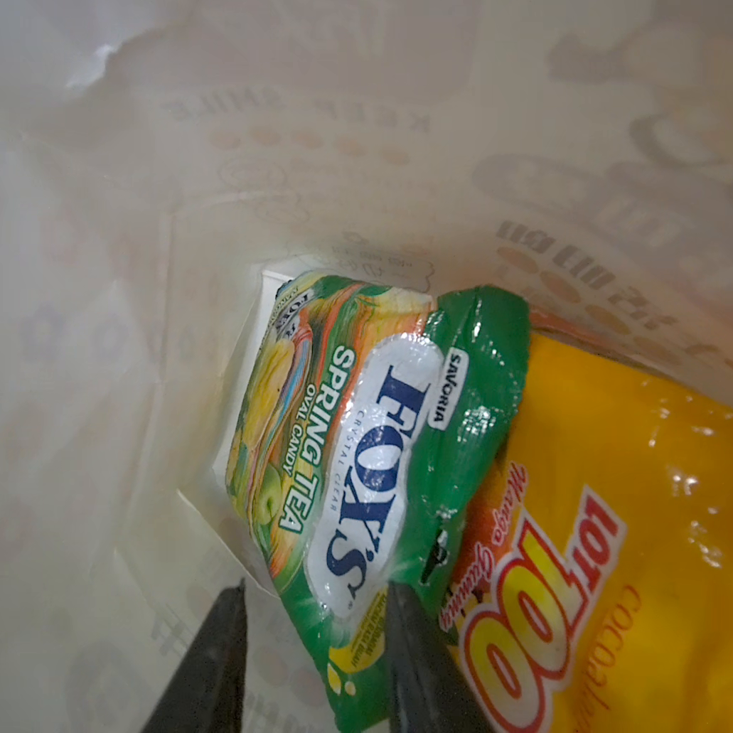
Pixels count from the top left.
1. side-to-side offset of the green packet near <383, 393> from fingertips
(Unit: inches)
1 inch right.
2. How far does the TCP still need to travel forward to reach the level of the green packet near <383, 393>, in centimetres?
8 centimetres.
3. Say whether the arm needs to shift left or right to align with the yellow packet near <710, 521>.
Right.
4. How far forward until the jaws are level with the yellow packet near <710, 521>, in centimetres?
1 centimetre.
